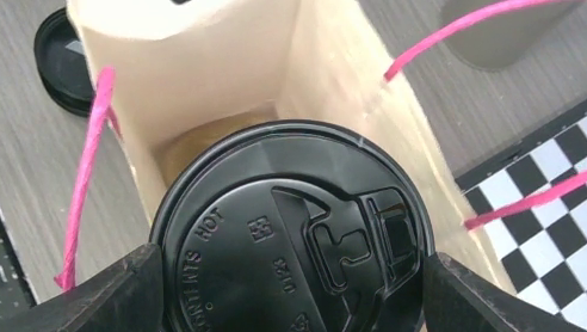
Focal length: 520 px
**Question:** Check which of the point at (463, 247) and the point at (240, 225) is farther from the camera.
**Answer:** point at (463, 247)

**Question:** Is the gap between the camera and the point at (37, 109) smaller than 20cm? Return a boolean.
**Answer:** false

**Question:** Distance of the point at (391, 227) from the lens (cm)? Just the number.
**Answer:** 14.8

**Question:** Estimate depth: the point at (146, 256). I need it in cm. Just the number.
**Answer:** 13.4

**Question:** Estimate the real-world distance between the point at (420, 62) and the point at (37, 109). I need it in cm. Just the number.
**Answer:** 38.3

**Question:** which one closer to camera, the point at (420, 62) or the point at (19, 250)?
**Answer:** point at (19, 250)

